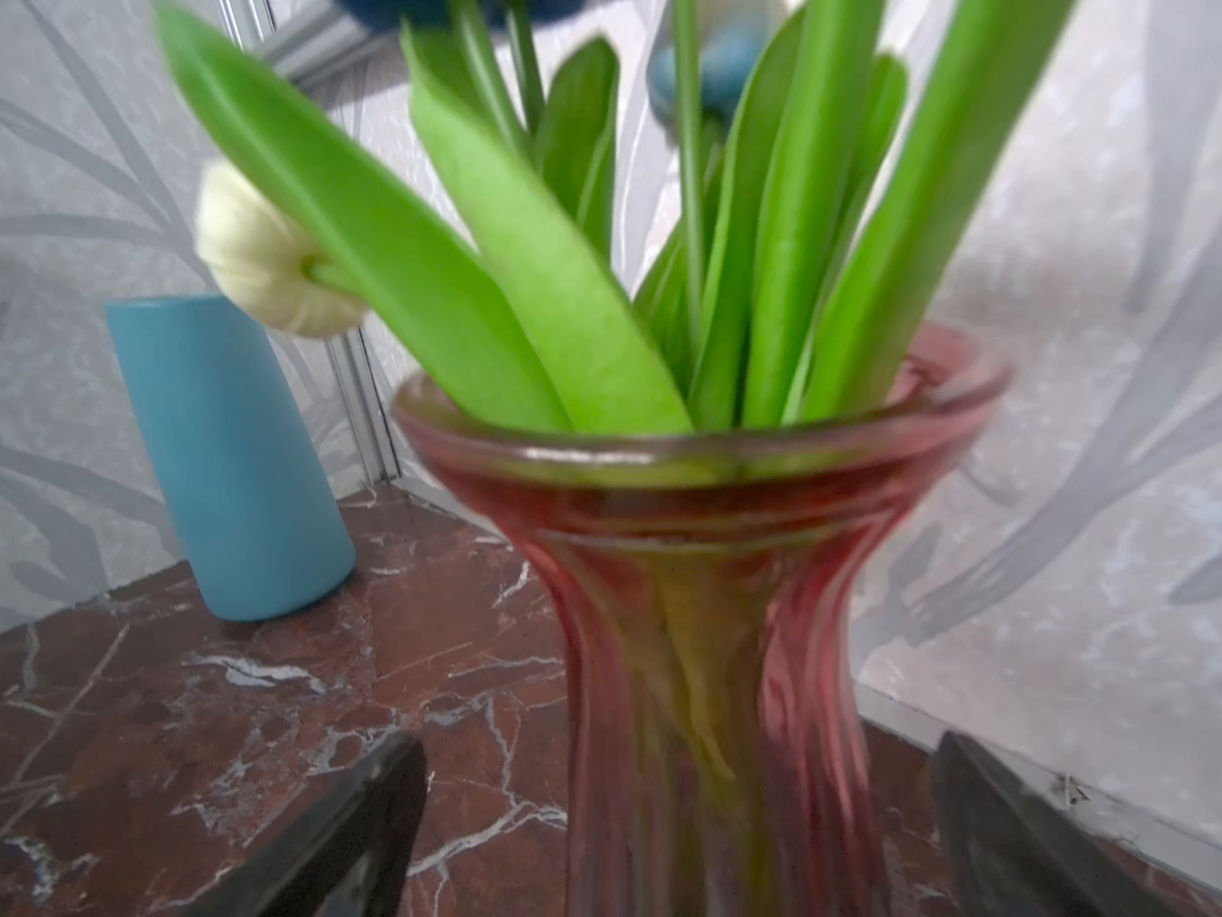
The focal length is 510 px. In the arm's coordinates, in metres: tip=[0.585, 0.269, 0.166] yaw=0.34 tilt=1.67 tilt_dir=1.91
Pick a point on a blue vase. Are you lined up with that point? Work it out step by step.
Blue vase: pixel (240, 475)
Spot straight below the gripper: (677, 754)
Gap right in the image ~ -0.300 m
Gap up in the image ~ 0.249 m
Image right, in the arm's axes = (cos(yaw), sin(yaw)) = (cos(0.34), sin(0.34)) = (0.943, 0.333)
Image up, in the arm's axes = (-sin(yaw), cos(yaw)) = (-0.333, 0.943)
Move = gap right * image right + gap up * image up = -0.300 * (0.943, 0.333) + 0.249 * (-0.333, 0.943) = (-0.366, 0.135) m
Target = tip + move = (0.585, 0.269) + (-0.366, 0.135) = (0.219, 0.404) m
Length of the move = sqrt((-0.366)**2 + 0.135**2) = 0.390 m
Lined up (within 0.02 m)? 0.390 >= 0.02, so no
